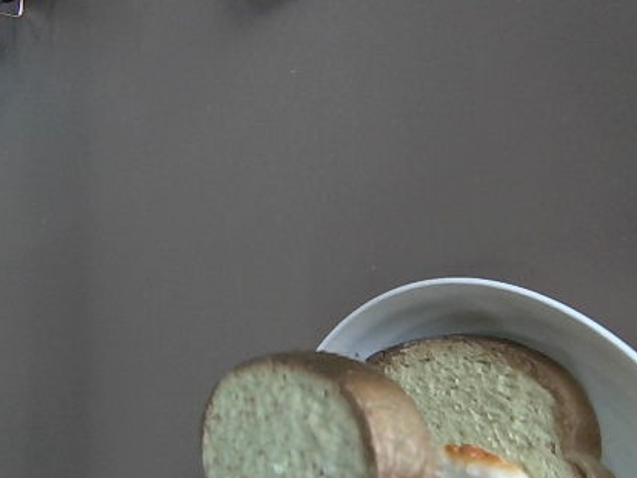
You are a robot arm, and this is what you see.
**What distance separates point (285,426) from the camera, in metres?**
About 0.151 metres from the camera.

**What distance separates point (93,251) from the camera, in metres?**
About 0.523 metres from the camera.

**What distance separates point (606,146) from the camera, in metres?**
About 0.229 metres from the camera.

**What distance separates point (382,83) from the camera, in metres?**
About 0.310 metres from the camera.

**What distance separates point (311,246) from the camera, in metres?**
About 0.338 metres from the camera.

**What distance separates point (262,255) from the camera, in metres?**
About 0.368 metres from the camera.

